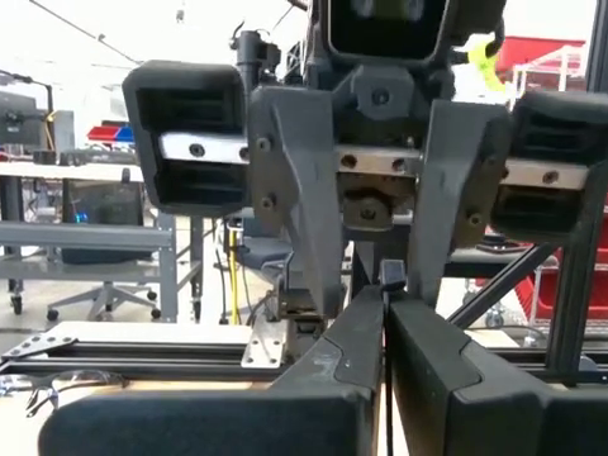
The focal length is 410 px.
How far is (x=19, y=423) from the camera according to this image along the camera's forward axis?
459 mm

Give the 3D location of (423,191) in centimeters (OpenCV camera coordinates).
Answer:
(4.0, -1.2, 13.2)

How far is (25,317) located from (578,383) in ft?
10.253

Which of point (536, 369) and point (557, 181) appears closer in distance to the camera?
point (557, 181)

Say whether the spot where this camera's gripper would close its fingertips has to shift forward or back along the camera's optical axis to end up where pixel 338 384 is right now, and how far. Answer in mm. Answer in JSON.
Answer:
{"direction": "back", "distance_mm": 49}

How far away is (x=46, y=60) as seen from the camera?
3.971 m

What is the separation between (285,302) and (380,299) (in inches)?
16.70

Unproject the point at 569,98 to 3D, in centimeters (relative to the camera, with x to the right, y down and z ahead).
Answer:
(9.5, -4.7, 13.7)

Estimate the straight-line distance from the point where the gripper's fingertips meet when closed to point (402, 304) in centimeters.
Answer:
1.8

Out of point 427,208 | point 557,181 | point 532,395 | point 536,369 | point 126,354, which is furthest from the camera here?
point 126,354

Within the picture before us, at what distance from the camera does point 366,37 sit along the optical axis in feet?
0.509

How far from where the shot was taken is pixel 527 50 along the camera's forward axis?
2.308m

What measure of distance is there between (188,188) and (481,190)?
0.394 feet

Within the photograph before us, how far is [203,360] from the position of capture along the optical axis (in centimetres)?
56.6

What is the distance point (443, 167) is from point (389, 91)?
0.130 feet

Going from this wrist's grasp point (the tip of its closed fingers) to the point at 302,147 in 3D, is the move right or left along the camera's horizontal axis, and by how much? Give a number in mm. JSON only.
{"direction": "left", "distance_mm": 22}

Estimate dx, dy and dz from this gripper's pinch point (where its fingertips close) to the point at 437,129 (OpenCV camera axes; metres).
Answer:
(0.024, -0.054, 0.029)

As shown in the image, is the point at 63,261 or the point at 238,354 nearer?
the point at 238,354

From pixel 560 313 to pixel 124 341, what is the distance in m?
0.609

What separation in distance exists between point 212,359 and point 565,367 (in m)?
0.489

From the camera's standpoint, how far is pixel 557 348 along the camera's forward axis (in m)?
0.529

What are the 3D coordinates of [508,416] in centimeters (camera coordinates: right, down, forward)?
(2.1, 2.0, 4.0)

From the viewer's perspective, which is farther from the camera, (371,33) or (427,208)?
(371,33)

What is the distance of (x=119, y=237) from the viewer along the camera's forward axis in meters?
2.243

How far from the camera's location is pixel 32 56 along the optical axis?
155.51 inches

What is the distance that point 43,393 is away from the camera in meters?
0.495

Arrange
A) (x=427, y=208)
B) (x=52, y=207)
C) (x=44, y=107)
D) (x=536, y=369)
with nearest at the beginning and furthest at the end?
1. (x=427, y=208)
2. (x=536, y=369)
3. (x=52, y=207)
4. (x=44, y=107)
